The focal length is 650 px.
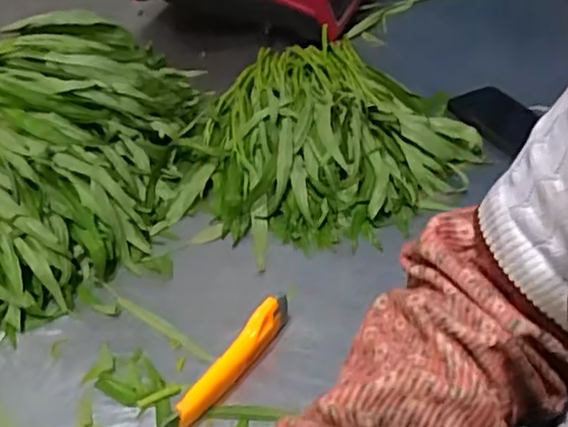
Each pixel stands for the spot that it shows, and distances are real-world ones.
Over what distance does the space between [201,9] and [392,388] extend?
0.82 meters

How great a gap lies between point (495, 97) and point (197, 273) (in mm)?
485

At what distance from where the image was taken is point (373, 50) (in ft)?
3.18

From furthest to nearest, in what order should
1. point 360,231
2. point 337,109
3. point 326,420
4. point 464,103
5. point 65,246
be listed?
point 464,103 → point 337,109 → point 360,231 → point 65,246 → point 326,420

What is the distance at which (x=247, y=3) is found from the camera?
991 mm

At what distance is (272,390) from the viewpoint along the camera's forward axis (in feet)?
1.70

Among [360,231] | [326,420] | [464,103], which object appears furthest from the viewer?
[464,103]

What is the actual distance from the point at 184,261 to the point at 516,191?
38.4cm

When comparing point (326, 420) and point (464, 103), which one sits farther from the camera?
point (464, 103)

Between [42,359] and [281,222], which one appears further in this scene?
[281,222]

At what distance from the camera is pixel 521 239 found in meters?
0.31

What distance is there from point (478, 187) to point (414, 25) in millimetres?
388

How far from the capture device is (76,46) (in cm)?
71.2

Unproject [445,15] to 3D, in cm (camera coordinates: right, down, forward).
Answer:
(26.8, -32.9, 108.4)

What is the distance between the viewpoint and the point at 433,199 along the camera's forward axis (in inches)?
27.17

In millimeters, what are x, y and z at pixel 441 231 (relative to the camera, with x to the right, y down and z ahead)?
(84, 10, 348)

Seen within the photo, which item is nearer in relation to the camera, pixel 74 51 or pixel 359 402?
pixel 359 402

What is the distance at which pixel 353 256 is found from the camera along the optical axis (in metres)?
0.63

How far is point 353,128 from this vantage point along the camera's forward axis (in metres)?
0.71

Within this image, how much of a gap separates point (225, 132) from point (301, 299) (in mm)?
268

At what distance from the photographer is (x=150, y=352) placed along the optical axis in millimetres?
544

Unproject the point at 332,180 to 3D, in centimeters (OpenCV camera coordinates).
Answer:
(5.1, -3.5, 67.4)

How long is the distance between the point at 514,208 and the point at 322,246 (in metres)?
0.35
